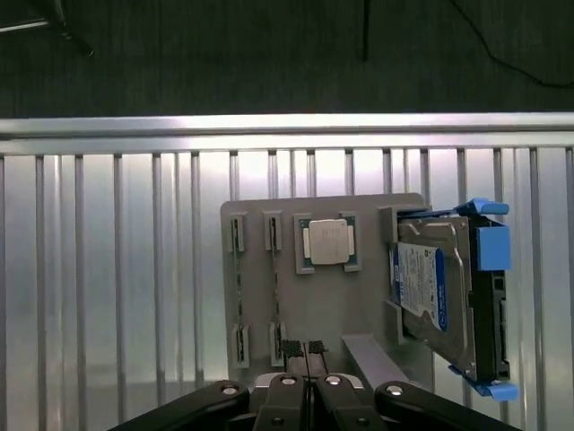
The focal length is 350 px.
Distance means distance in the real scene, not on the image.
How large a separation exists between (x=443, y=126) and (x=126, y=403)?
43.7 centimetres

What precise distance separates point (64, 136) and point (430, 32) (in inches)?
51.53

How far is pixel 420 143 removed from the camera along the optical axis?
0.371m

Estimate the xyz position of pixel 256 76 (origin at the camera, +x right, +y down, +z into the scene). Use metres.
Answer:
(-0.104, -0.494, 1.217)

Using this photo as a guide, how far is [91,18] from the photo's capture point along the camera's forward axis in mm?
1205

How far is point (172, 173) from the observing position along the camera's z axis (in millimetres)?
364

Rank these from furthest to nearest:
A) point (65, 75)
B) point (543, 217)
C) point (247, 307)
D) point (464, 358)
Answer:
point (65, 75) → point (543, 217) → point (247, 307) → point (464, 358)

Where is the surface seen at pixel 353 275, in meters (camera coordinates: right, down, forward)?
(0.068, 0.056, 0.357)

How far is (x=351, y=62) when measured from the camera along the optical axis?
4.060 ft

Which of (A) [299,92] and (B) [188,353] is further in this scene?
(A) [299,92]

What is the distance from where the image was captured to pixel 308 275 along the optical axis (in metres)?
0.355

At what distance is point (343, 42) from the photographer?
1.240m

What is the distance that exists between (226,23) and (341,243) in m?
1.158

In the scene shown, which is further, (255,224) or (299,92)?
(299,92)

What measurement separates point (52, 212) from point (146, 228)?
98mm

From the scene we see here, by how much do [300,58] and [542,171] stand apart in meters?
1.019

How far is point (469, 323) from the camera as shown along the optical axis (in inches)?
8.49

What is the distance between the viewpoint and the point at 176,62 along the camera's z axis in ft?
3.960

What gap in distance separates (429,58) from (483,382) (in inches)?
51.22

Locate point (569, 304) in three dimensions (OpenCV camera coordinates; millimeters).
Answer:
(304, 92, 375)

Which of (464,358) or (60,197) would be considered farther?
(60,197)

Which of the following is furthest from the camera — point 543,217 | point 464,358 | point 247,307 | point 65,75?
point 65,75

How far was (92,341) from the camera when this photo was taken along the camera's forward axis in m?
0.356
